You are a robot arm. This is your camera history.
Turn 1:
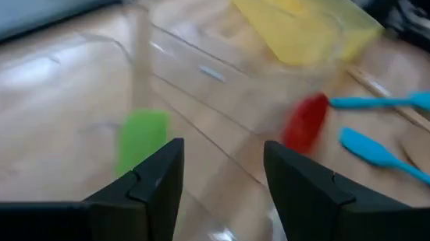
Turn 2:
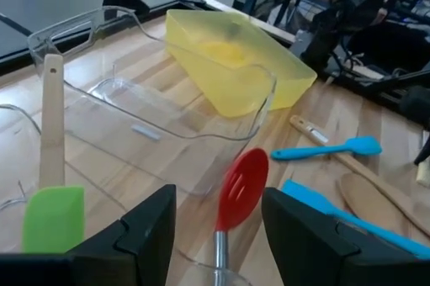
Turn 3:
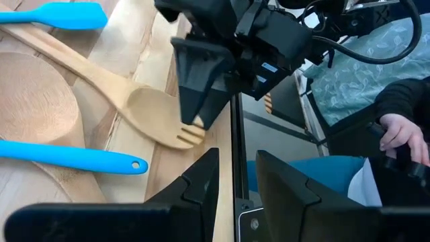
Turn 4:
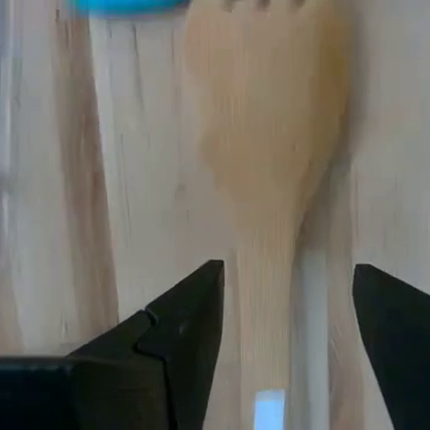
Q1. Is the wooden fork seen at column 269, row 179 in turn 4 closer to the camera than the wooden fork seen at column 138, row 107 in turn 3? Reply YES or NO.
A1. YES

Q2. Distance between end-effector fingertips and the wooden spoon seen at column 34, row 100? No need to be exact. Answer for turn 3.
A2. 181 millimeters

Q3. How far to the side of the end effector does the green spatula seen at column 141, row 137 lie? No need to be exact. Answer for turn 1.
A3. left 57 millimeters

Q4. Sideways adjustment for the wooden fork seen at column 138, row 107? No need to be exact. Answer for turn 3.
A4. left 95 millimeters

